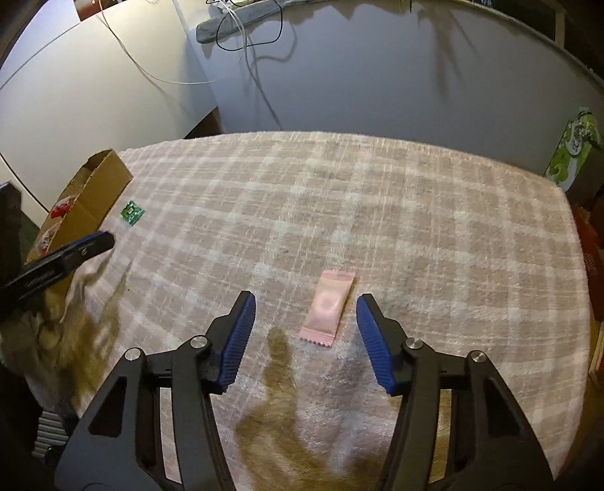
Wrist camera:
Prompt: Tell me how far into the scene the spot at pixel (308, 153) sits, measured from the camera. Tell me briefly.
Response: The distance between the lens and the spot at pixel (308, 153) is 22.4 cm.

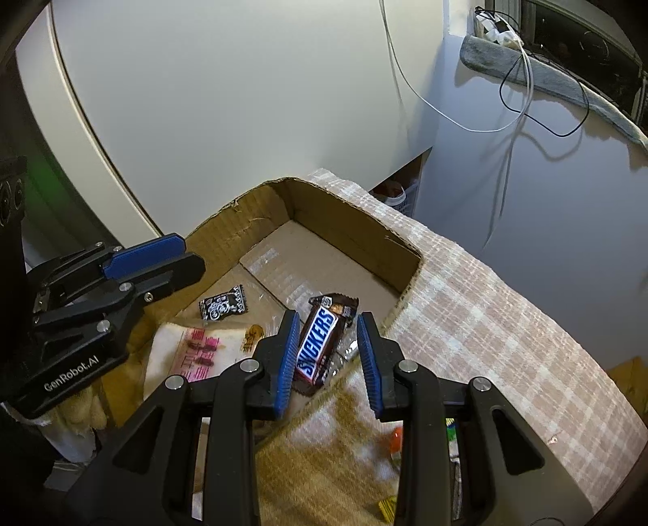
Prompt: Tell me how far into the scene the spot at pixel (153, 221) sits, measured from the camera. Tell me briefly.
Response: The distance between the lens and the spot at pixel (153, 221) is 21.8 cm.

